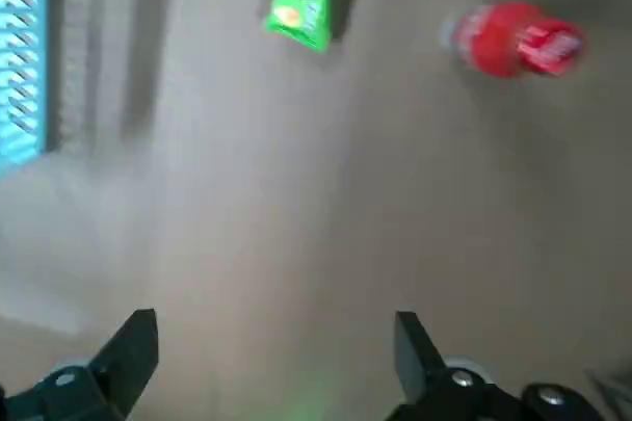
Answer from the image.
What's the z-distance of the green snack from the camera?
=> 372 mm
to get to the blue basket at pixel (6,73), which way does the gripper go and how far on each axis
=> 305 mm to the left, 129 mm up, 284 mm forward
Operator question: how far should I jog the arm left/right and up/down to center on the green snack?
=> 5 mm to the right, 174 mm up
